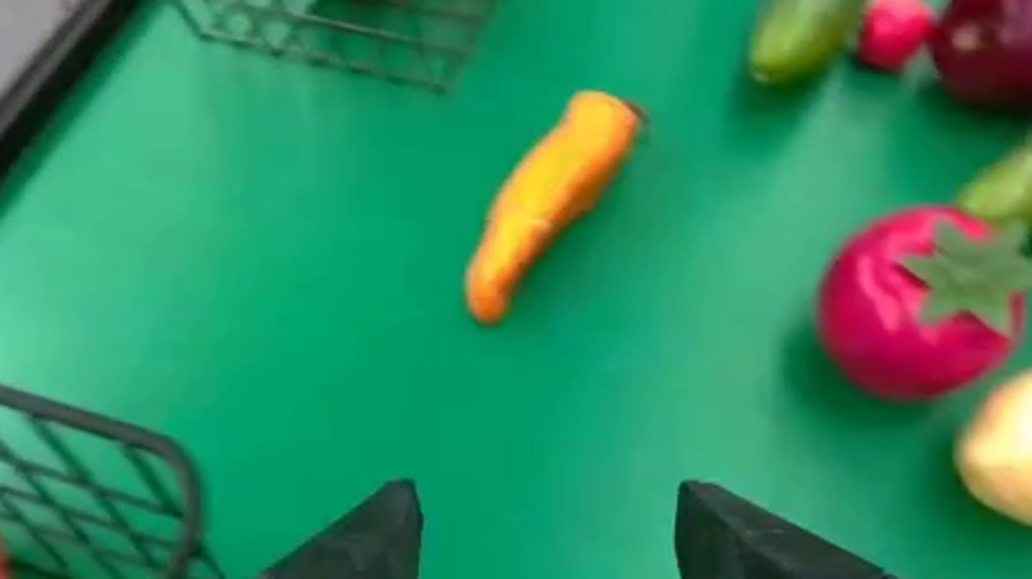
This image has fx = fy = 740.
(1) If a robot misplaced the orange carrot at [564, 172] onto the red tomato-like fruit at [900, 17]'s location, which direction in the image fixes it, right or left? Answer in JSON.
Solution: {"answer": "left"}
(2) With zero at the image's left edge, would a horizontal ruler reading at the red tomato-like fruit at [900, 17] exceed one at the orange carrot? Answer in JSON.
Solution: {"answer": "yes"}
